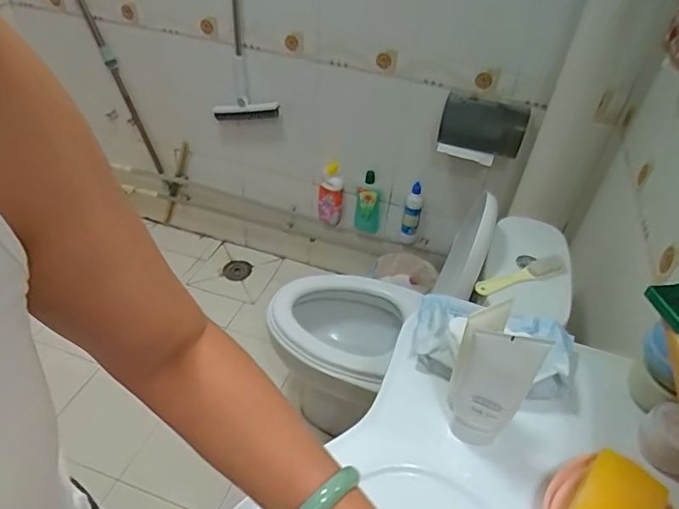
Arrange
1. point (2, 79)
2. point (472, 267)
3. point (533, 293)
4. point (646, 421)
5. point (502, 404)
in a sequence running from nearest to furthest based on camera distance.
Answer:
point (2, 79)
point (502, 404)
point (646, 421)
point (533, 293)
point (472, 267)

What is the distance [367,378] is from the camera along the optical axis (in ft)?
3.753

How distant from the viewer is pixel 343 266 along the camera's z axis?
73.03 inches

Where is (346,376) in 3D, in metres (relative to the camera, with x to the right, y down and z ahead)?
(0.018, 0.296, 1.161)

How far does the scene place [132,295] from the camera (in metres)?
0.284

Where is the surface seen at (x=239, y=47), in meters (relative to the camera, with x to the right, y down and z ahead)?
(-0.312, -0.649, 1.496)

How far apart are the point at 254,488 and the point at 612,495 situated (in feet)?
1.165

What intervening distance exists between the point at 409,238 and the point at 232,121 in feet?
2.419

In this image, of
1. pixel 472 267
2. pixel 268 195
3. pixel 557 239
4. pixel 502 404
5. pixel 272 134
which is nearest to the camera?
pixel 502 404

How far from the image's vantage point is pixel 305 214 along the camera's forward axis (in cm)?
181.0

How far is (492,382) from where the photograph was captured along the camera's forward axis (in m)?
0.496

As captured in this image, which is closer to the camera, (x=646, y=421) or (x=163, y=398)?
(x=163, y=398)

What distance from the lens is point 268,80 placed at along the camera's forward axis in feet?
4.799

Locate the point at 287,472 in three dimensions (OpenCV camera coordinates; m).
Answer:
(-0.036, 0.151, 0.331)

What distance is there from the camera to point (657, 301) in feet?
1.574

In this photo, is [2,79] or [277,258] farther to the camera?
[277,258]

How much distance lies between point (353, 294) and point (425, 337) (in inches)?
28.72

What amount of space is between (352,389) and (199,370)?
0.837 meters

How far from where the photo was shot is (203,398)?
0.352 metres

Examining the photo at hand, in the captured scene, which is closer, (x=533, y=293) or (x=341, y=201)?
(x=533, y=293)

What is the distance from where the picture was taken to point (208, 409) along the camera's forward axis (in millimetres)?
350

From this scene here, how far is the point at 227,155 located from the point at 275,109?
12.82 inches

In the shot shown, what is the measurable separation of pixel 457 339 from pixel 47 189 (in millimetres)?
557
